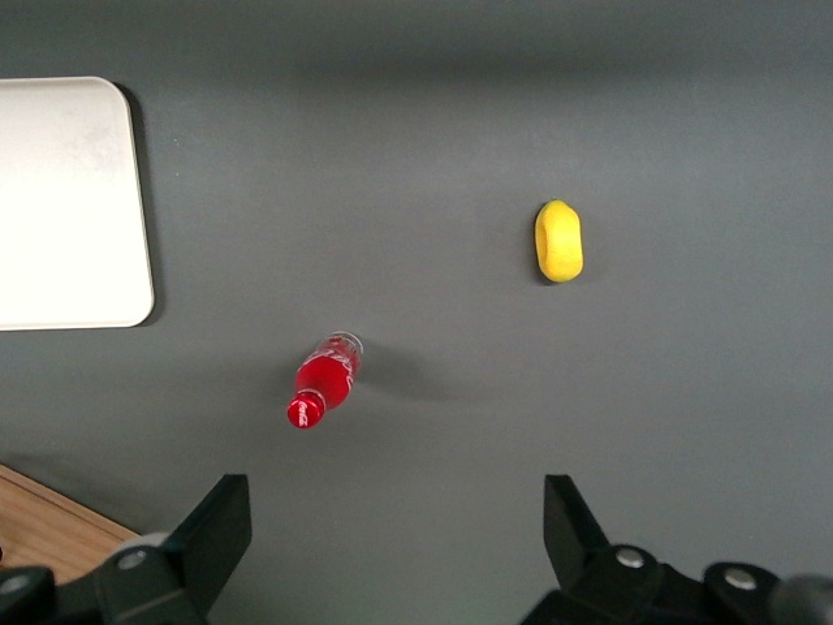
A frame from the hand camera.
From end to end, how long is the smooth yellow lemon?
88 millimeters

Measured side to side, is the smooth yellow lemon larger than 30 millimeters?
yes

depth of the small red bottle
440 millimeters

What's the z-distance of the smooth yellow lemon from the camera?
511 millimeters

